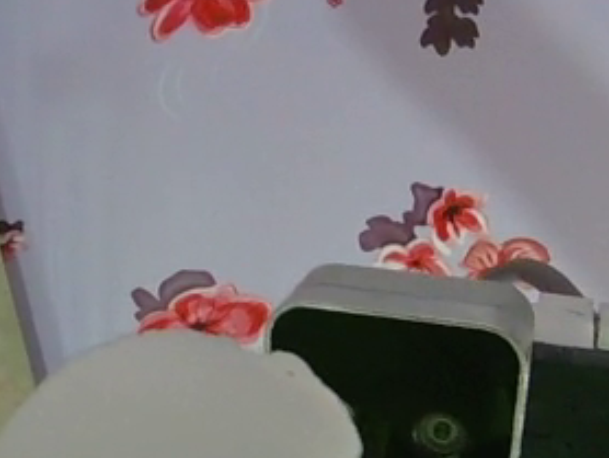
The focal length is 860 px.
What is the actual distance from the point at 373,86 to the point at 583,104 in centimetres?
15.4

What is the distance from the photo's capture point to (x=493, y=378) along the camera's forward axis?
0.144 meters

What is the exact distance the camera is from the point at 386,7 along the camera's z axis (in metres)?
0.695

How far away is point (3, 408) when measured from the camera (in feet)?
2.014

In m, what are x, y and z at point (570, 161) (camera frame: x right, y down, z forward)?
(0.195, -0.050, 0.682)

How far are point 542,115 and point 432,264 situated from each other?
13.7 centimetres

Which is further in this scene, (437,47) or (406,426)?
(437,47)

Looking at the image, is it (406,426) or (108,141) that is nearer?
(406,426)

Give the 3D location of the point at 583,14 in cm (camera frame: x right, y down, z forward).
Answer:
(20.2, -15.8, 67.9)

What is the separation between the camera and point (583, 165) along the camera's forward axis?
2.232 feet

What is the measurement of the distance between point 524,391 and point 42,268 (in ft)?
2.093

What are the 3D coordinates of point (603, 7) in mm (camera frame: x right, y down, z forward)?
(216, -162, 678)

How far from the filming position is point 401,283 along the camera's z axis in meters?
0.156

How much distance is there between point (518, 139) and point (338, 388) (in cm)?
56.6

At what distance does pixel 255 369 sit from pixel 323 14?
0.664 m

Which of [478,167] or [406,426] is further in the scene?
[478,167]

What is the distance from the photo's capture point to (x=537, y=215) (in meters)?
0.684

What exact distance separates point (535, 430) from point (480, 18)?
0.582 meters

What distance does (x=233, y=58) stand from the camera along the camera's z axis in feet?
2.322

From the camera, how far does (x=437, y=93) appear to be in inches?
27.22

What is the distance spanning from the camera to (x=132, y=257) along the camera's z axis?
0.717 m
